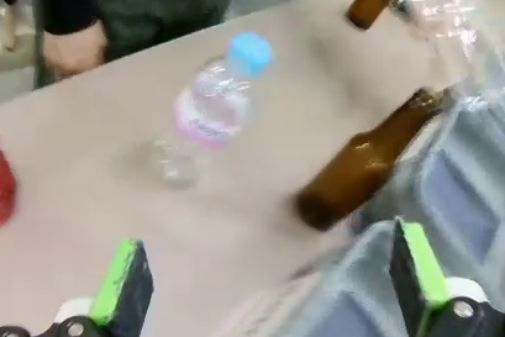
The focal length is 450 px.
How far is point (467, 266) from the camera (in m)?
0.37
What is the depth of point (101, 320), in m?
0.10
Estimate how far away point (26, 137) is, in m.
0.41
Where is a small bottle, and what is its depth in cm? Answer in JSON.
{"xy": [214, 106], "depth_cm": 34.4}
